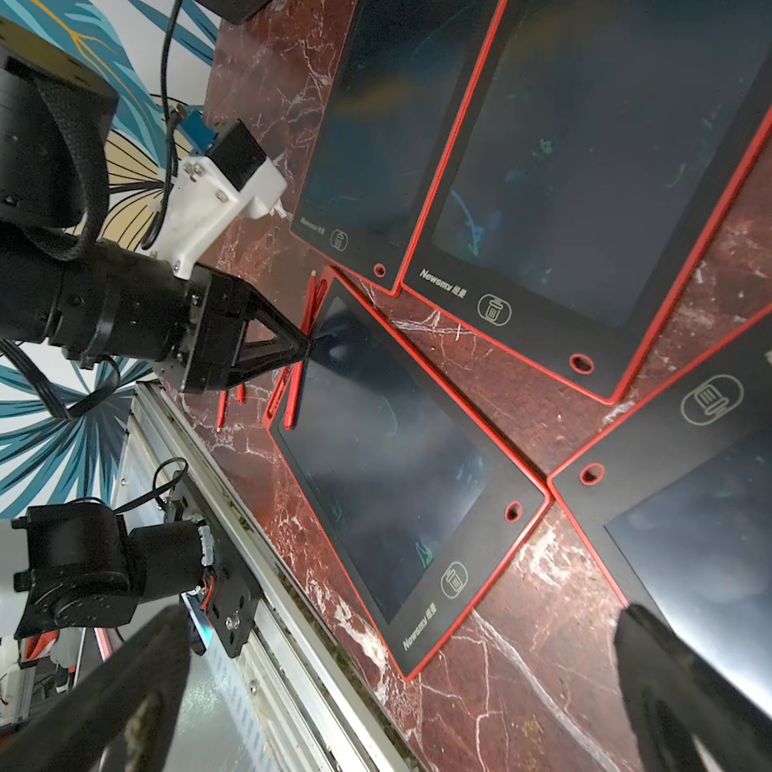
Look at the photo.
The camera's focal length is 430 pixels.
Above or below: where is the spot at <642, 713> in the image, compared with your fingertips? Below
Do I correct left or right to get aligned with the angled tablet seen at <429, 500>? Right
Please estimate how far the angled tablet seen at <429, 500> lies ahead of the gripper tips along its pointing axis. Around 13.1 cm
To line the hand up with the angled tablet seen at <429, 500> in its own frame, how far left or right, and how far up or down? Right: 1.6 cm and down: 8.0 cm
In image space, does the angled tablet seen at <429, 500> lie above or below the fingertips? Above
